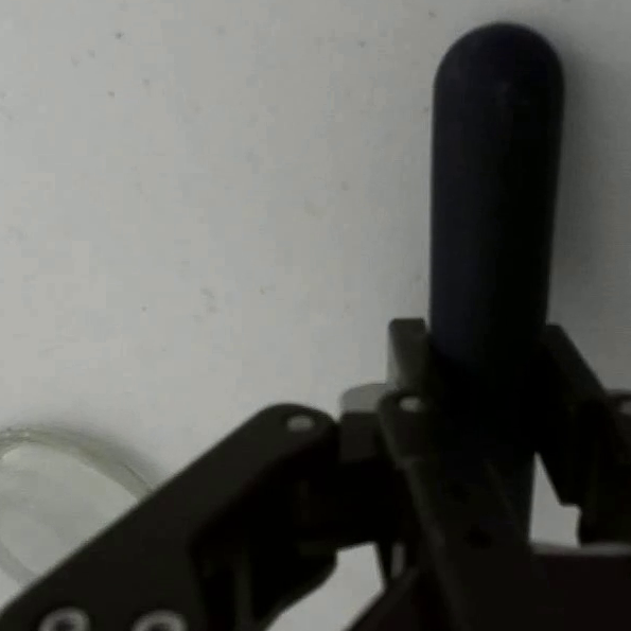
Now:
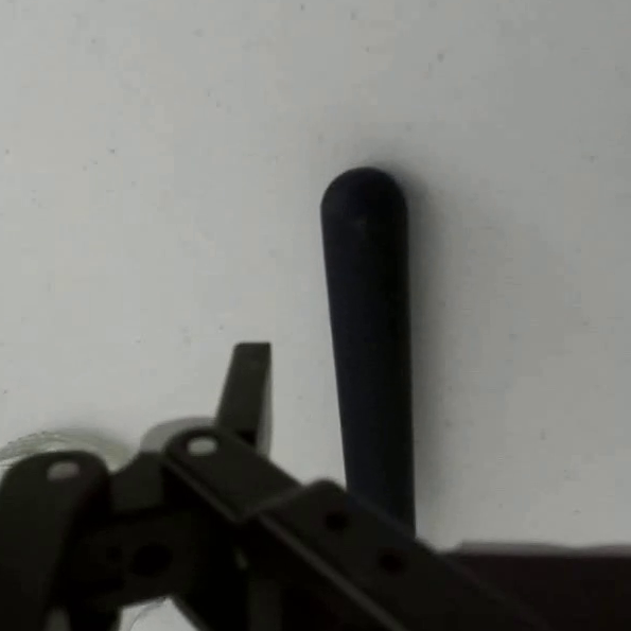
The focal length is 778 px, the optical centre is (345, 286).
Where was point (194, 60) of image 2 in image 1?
out of view
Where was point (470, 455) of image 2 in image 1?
hidden
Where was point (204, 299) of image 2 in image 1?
[241, 246]
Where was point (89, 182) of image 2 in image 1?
[78, 76]
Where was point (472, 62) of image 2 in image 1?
out of view
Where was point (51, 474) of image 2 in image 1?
on the gripper
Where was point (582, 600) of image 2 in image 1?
on the gripper
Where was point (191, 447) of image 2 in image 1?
on the gripper
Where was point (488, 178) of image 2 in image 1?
out of view
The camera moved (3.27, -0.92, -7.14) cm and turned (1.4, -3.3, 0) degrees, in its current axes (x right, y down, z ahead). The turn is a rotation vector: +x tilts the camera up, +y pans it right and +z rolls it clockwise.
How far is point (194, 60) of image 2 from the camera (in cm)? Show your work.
In image 1: out of view, so can't triangulate
Depth ≈ 22.0 cm
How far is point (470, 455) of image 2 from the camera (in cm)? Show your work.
In image 1: hidden, so can't triangulate
Depth ≈ 25.6 cm
